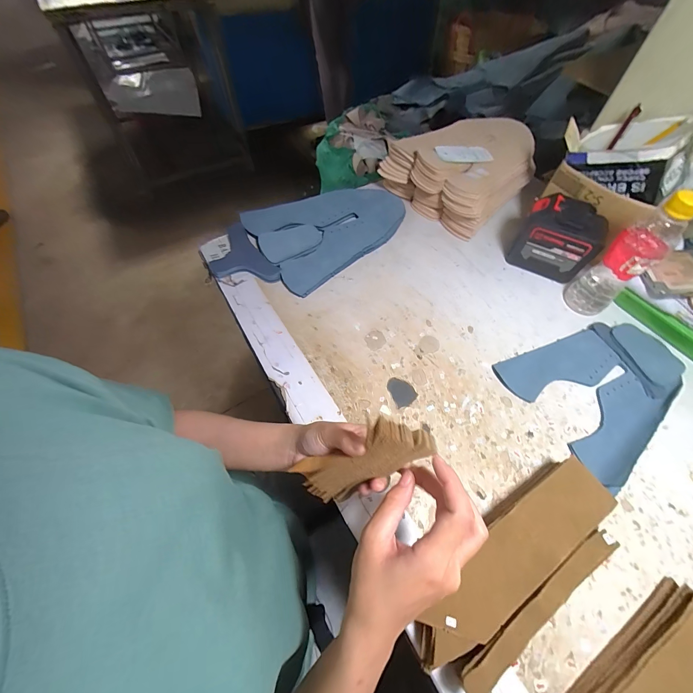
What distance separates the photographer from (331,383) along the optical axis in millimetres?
422

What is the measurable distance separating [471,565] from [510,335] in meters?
0.318

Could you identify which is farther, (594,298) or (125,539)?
(594,298)

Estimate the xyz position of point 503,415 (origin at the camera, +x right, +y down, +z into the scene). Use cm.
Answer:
(20.9, 9.0, 40.3)

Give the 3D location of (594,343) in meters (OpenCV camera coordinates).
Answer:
(0.375, -0.005, 0.455)

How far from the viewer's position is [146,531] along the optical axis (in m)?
0.187

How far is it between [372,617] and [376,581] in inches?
1.00

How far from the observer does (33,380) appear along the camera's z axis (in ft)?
0.679

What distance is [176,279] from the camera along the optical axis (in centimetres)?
171.6

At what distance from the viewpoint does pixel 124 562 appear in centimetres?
17.0

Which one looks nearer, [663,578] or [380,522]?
[380,522]

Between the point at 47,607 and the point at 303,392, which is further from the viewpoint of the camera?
the point at 303,392

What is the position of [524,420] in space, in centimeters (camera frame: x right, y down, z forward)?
(23.5, 9.7, 39.9)

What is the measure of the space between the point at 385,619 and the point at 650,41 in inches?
32.34

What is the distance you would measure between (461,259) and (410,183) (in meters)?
0.189

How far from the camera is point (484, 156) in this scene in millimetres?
564

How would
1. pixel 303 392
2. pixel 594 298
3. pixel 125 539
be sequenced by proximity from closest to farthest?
pixel 125 539
pixel 303 392
pixel 594 298

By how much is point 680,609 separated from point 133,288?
2163 millimetres

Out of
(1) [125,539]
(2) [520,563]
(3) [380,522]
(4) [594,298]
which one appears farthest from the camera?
(4) [594,298]

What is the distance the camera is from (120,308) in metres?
1.714

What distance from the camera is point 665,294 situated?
42.6 cm

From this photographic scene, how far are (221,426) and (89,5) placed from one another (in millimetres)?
2699

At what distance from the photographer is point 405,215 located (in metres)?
0.611
